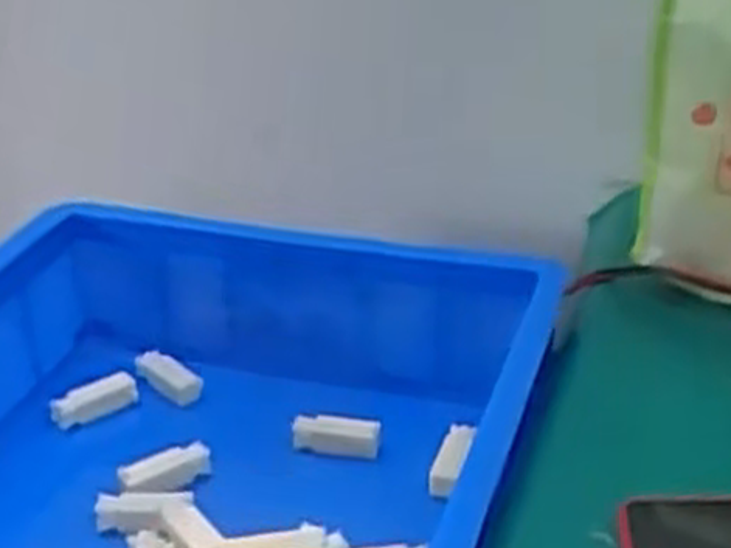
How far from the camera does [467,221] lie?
3.403ft

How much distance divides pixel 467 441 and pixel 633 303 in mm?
167

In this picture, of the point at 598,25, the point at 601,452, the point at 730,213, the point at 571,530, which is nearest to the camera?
the point at 598,25

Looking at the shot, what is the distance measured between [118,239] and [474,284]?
0.30 meters

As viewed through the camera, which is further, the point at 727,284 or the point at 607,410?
the point at 727,284

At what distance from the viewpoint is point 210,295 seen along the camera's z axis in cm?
100.6

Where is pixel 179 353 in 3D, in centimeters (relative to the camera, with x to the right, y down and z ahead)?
(-15.6, 6.6, 105.0)

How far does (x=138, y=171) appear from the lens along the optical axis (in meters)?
1.13

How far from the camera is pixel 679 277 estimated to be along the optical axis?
2.976 feet

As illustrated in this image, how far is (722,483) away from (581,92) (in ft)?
0.81

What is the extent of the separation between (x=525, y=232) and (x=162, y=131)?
320 mm

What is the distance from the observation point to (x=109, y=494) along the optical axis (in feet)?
2.76

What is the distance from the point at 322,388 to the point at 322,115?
24.6 centimetres

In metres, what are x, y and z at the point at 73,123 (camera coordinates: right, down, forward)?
(-0.253, -0.131, 1.084)

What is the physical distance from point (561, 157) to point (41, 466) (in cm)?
43.4

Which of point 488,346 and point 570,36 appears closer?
point 570,36

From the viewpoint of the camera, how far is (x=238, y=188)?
42.76 inches

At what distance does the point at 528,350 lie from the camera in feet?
2.97

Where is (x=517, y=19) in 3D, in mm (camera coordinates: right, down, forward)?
(73, -122, 582)

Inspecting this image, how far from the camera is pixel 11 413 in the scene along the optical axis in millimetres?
940

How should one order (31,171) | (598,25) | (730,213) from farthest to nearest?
1. (31,171)
2. (730,213)
3. (598,25)

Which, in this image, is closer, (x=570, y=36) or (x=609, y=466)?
(x=570, y=36)

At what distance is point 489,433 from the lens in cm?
85.5
